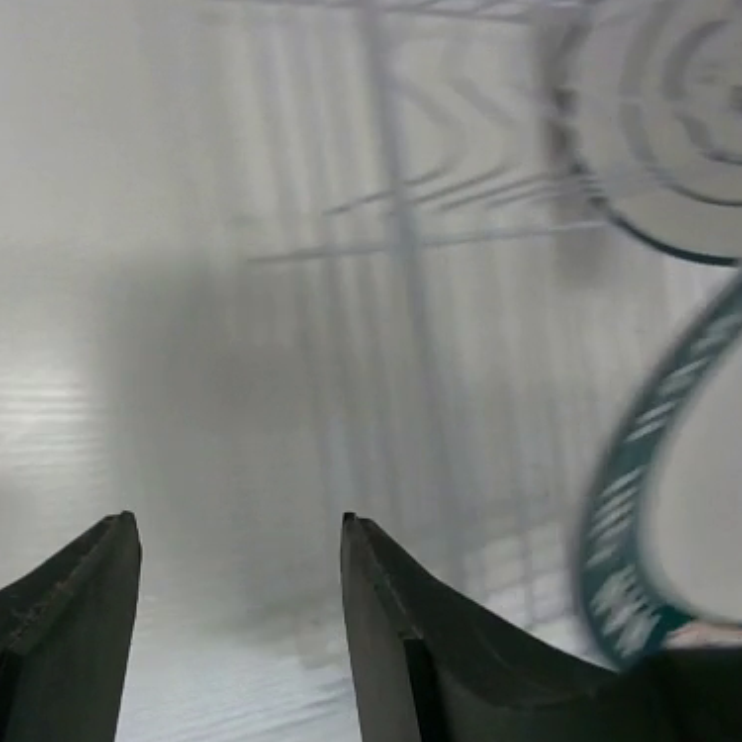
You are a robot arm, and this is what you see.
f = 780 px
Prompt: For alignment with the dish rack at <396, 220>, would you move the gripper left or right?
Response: It's right for the dish rack at <396, 220>.

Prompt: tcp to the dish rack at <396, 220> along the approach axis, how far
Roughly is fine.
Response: It's 23 cm.

